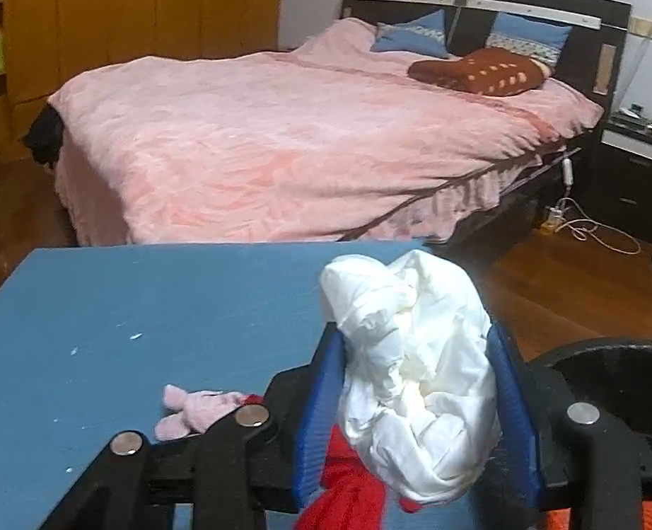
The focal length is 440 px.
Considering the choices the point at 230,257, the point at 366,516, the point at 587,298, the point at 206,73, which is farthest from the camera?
the point at 206,73

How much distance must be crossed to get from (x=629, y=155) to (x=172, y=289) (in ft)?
5.804

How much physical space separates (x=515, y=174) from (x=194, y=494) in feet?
4.642

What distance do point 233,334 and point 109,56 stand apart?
296.6 cm

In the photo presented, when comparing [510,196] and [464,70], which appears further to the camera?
[464,70]

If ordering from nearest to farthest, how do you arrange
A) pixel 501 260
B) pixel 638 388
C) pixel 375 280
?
pixel 375 280, pixel 638 388, pixel 501 260

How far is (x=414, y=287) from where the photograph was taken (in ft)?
0.391

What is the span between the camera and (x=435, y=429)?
0.099 meters

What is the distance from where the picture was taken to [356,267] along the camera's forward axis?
0.125 m

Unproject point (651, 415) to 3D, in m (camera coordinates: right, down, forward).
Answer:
(0.347, 0.181, 0.361)

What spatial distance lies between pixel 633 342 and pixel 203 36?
3.429 meters

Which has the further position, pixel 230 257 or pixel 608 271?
pixel 608 271

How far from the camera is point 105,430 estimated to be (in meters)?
0.328

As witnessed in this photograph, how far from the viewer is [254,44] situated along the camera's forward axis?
3283 millimetres

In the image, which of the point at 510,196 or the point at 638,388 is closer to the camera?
the point at 638,388

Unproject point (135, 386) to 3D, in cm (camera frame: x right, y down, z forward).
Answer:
(-18.4, 11.5, 37.3)

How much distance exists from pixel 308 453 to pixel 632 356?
432mm

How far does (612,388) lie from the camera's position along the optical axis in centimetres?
36.9

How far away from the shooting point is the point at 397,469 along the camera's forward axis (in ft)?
0.322

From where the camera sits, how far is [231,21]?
3033 mm

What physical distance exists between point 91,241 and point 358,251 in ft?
3.150

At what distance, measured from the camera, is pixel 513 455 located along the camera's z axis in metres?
0.078

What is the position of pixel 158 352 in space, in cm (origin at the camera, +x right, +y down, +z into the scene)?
(-17.2, 9.0, 41.2)
